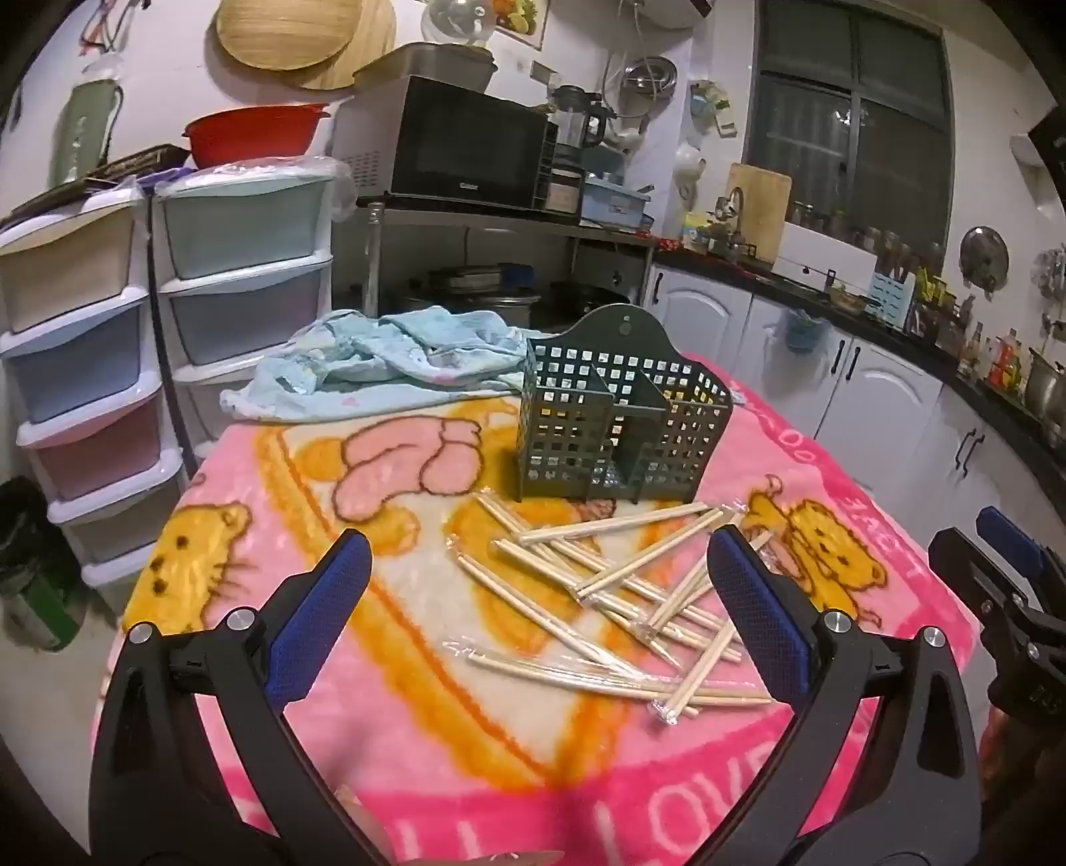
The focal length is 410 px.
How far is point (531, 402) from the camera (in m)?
0.314
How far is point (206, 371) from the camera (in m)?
0.553
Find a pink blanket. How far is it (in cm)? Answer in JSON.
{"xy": [468, 762], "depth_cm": 15.5}
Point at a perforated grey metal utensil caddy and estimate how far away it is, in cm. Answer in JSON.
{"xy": [619, 416], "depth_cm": 33.9}
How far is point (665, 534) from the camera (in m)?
0.334
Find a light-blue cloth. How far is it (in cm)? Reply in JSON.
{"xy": [350, 365], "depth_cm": 44.5}
